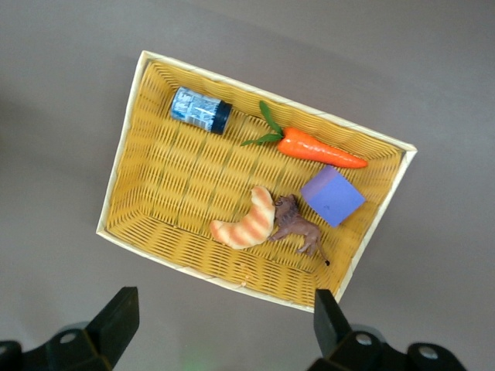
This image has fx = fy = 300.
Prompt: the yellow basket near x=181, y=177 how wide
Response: 38.3 centimetres

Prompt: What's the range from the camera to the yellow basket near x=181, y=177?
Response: 48.6 centimetres

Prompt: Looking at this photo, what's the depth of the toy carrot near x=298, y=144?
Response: 43.1 centimetres

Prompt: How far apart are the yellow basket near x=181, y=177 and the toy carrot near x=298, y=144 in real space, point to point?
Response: 19.4 centimetres

